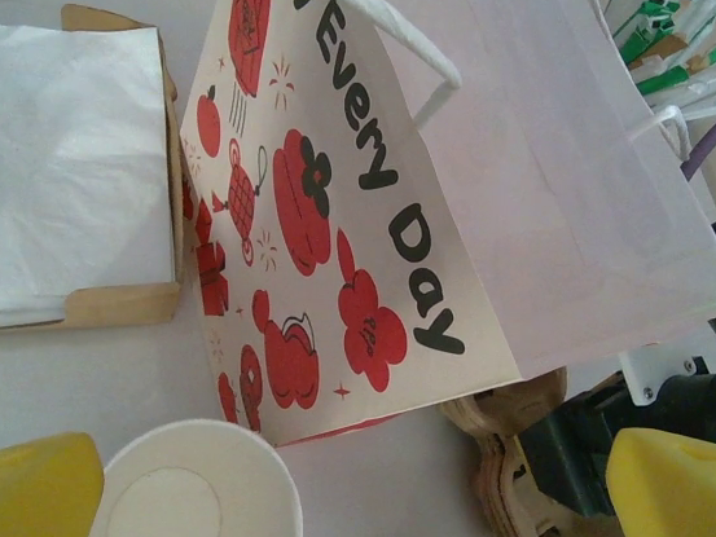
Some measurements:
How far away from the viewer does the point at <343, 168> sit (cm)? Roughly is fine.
Approximately 17 centimeters.
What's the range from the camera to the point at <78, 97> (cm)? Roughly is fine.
Approximately 34 centimeters.
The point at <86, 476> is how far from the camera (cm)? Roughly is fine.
Approximately 9 centimeters.
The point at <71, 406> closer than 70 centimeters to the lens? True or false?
True.
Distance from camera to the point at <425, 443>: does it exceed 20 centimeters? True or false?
True.
